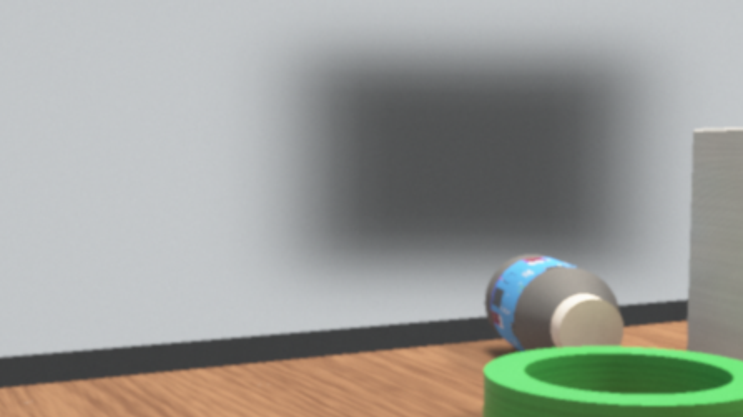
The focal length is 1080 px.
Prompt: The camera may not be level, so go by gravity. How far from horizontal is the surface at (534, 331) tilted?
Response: Roughly 82°

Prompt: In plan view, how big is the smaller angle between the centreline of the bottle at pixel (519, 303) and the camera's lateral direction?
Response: Roughly 83°

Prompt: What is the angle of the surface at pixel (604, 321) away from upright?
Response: Roughly 0°

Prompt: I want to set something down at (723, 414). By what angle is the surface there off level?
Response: Roughly 90°

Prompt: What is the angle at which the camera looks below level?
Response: Roughly 3°

